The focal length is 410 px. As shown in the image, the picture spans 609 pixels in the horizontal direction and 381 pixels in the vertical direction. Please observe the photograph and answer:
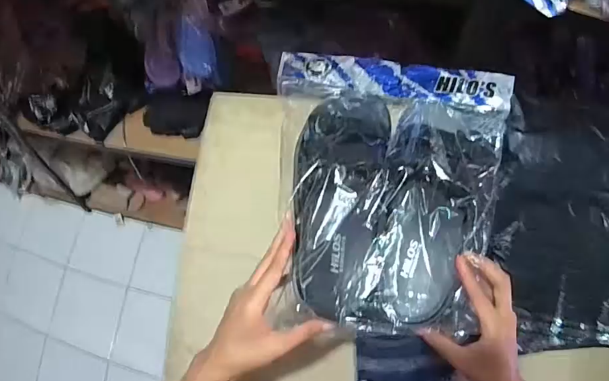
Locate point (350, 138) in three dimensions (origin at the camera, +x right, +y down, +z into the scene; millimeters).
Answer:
(44, -49, 383)

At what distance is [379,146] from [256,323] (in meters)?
0.20

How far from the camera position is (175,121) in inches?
37.22

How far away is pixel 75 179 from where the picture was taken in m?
1.37

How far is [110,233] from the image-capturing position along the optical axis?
146.4 cm

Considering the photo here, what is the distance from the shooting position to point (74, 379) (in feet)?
3.96

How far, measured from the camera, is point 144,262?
4.677ft

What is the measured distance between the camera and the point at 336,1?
88.5 centimetres

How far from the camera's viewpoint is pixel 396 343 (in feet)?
1.58

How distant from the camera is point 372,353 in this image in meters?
0.49

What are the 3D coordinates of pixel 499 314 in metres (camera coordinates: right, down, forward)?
(0.172, 0.116, 0.325)

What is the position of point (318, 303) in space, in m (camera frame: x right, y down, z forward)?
(0.012, 0.100, 0.352)

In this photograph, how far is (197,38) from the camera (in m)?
0.88
